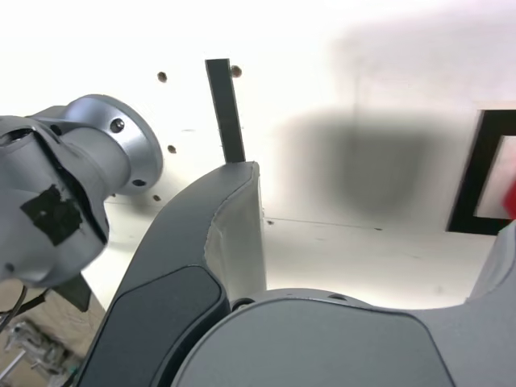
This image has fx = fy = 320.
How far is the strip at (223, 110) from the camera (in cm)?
27.6
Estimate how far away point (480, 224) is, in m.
0.252
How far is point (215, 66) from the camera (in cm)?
23.8
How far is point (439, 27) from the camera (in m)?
0.186
